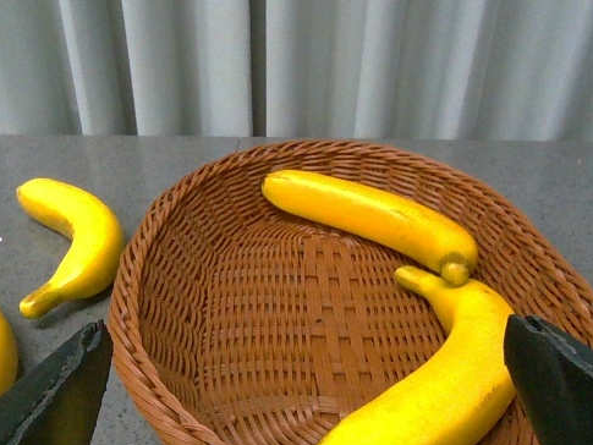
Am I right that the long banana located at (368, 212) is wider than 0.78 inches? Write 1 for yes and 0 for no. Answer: 1
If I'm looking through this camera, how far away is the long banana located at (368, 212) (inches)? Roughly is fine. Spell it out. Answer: fifteen inches
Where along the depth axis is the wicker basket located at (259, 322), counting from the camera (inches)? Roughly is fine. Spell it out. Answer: thirteen inches
